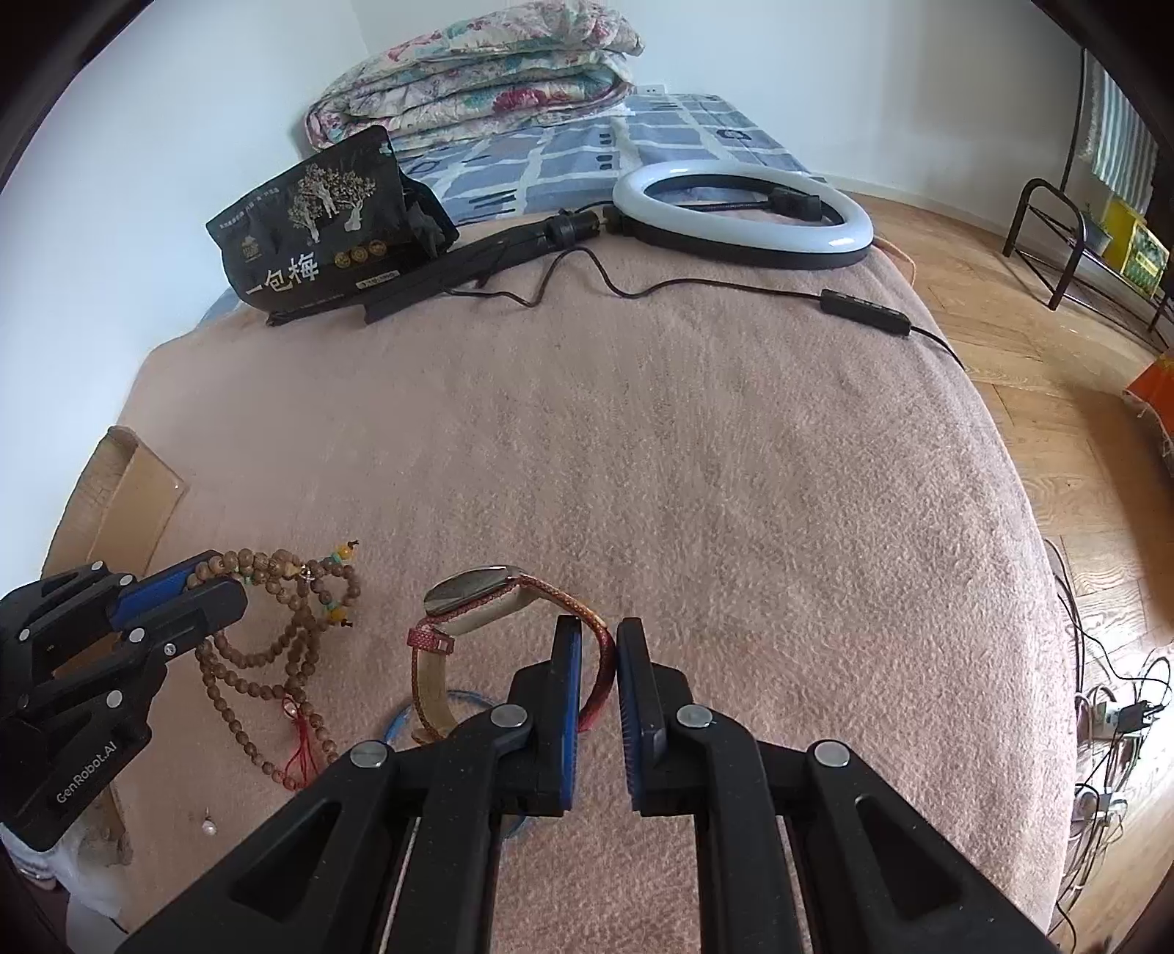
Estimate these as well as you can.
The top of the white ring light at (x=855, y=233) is 0.029 meters above the bed.
